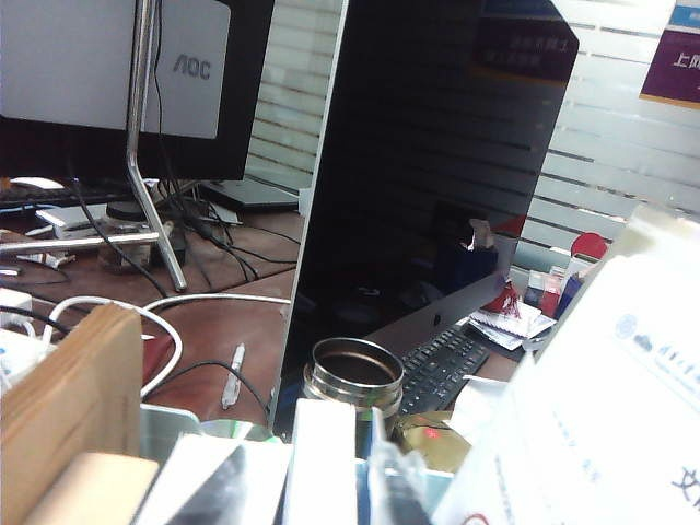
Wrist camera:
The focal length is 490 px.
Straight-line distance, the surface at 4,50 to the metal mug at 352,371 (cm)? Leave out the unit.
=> 56.9
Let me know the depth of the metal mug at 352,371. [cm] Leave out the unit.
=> 40.7
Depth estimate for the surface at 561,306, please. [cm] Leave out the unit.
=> 102.9
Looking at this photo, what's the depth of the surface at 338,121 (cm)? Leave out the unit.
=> 32.1
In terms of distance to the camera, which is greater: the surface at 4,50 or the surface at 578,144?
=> surface at 578,144
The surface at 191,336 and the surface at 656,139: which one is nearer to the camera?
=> surface at 191,336
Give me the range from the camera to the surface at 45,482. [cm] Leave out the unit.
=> 12.5
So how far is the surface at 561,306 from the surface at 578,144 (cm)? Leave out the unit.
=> 41.7
